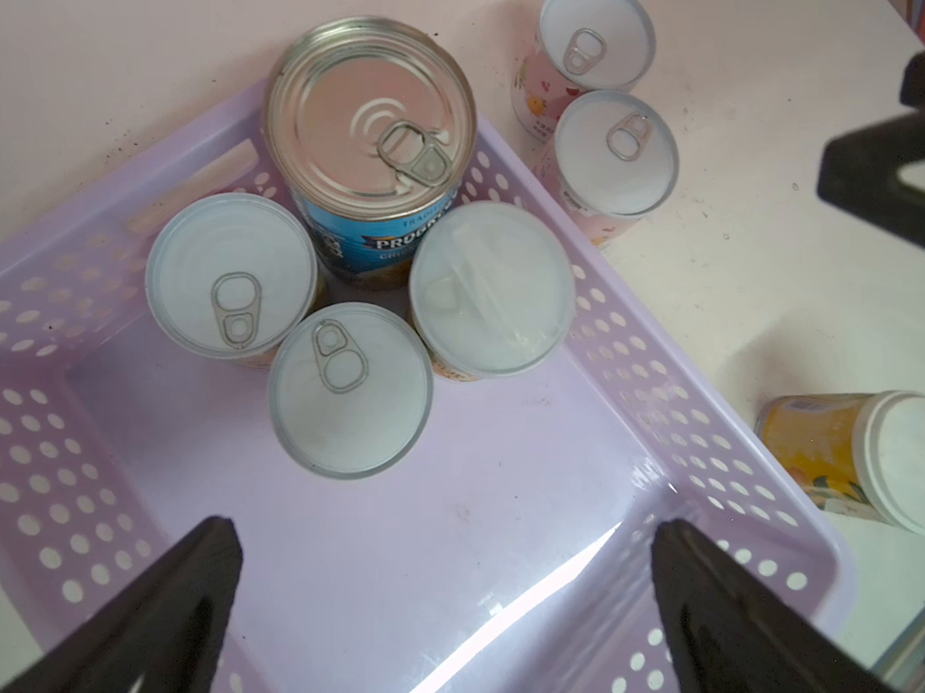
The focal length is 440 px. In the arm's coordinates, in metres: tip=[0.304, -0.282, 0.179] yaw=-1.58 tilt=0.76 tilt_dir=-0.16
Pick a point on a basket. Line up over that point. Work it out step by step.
Basket: pixel (456, 573)
Where the gripper would land: (403, 472)
Offset right in the image ≈ 0.030 m
Offset up in the image ≈ -0.051 m
Image right, in the arm's axes = (cos(yaw), sin(yaw)) = (cos(-1.58), sin(-1.58)) = (-0.009, -1.000)
Image up, in the arm's axes = (-sin(yaw), cos(yaw)) = (1.000, -0.009)
Move = offset right × image right + offset up × image up = 0.030 × (-0.009, -1.000) + (-0.051) × (1.000, -0.009) = (-0.051, -0.030) m
New position = tip + move = (0.304, -0.282) + (-0.051, -0.030) = (0.253, -0.312) m
Length of the move = √((-0.051)² + (-0.030)²) = 0.059 m
Lined up before the move (within 0.02 m)? 0.059 ≥ 0.02, so no
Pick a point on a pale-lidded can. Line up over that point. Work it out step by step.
Pale-lidded can: pixel (369, 110)
Where the gripper would land: (403, 472)
Offset right in the image ≈ -0.022 m
Offset up in the image ≈ 0.140 m
Image right, in the arm's axes = (cos(yaw), sin(yaw)) = (cos(-1.58), sin(-1.58)) = (-0.009, -1.000)
Image up, in the arm's axes = (-sin(yaw), cos(yaw)) = (1.000, -0.009)
Move = offset right × image right + offset up × image up = -0.022 × (-0.009, -1.000) + 0.140 × (1.000, -0.009) = (0.140, 0.021) m
New position = tip + move = (0.304, -0.282) + (0.140, 0.021) = (0.444, -0.261) m
Length of the move = √(0.140² + 0.021²) = 0.142 m
Lined up before the move (within 0.02 m)? 0.142 ≥ 0.02, so no
